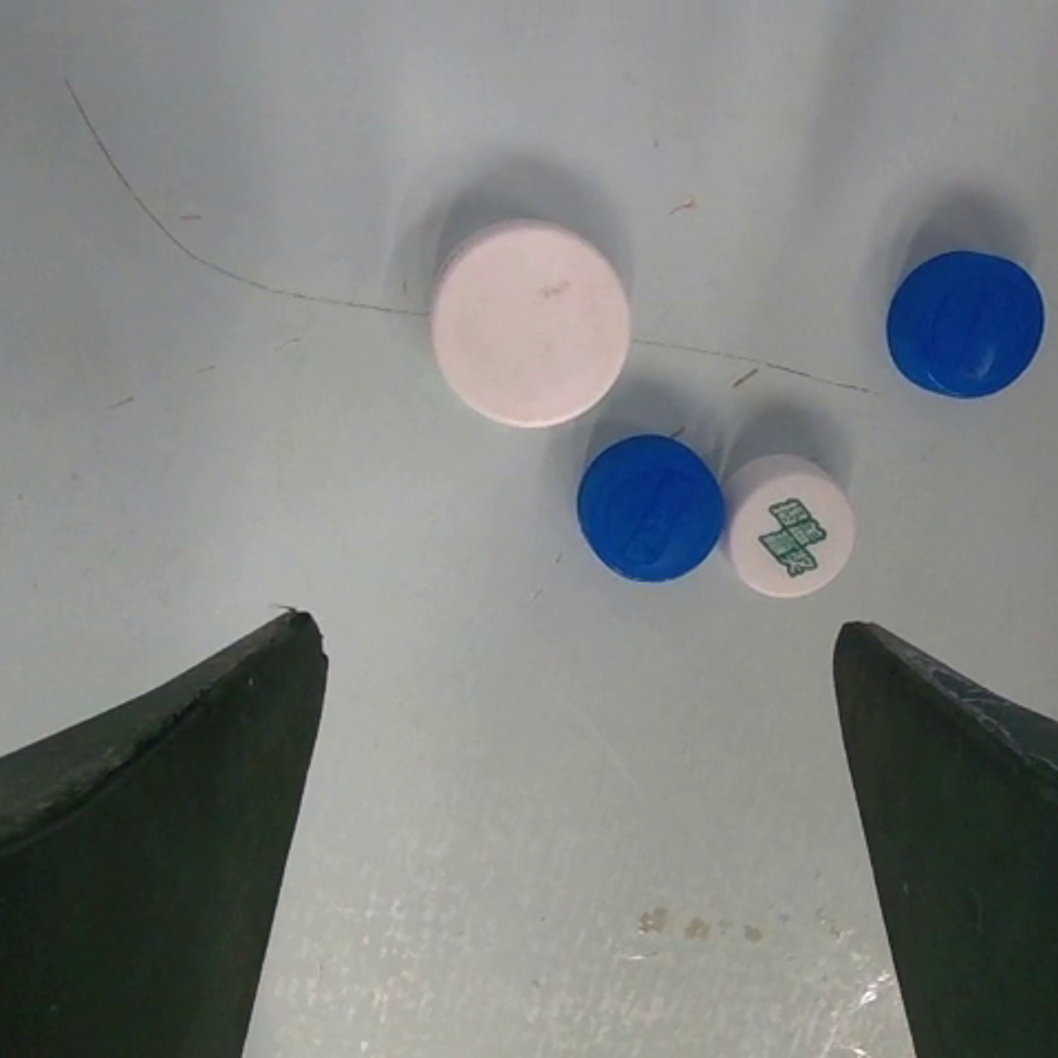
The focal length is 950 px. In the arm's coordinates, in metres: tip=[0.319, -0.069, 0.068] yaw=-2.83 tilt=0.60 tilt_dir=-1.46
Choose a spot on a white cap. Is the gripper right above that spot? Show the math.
White cap: pixel (530, 309)
Going straight down, the gripper lands at: (535, 530)
Offset right in the image ≈ -0.001 m
Offset up in the image ≈ 0.049 m
Image right, in the arm's axes = (cos(yaw), sin(yaw)) = (cos(-2.83), sin(-2.83)) = (-0.952, -0.307)
Image up, in the arm's axes = (-sin(yaw), cos(yaw)) = (0.307, -0.952)
Move = offset right × image right + offset up × image up = -0.001 × (-0.952, -0.307) + 0.049 × (0.307, -0.952) = (0.016, -0.046) m
Target = tip + move = (0.319, -0.069) + (0.016, -0.046) = (0.335, -0.115) m
Length of the move = √(0.016² + (-0.046)²) = 0.049 m
Lined up (within 0.02 m)? 0.049 ≥ 0.02, so no
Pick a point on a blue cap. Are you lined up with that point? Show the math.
Blue cap: pixel (966, 325)
Going straight down, the gripper lands at: (535, 530)
Offset right in the image ≈ 0.089 m
Offset up in the image ≈ 0.045 m
Image right, in the arm's axes = (cos(yaw), sin(yaw)) = (cos(-2.83), sin(-2.83)) = (-0.952, -0.307)
Image up, in the arm's axes = (-sin(yaw), cos(yaw)) = (0.307, -0.952)
Move = offset right × image right + offset up × image up = 0.089 × (-0.952, -0.307) + 0.045 × (0.307, -0.952) = (-0.071, -0.070) m
Target = tip + move = (0.319, -0.069) + (-0.071, -0.070) = (0.248, -0.139) m
Length of the move = √((-0.071)² + (-0.070)²) = 0.100 m
Lined up (within 0.02 m)? 0.100 ≥ 0.02, so no
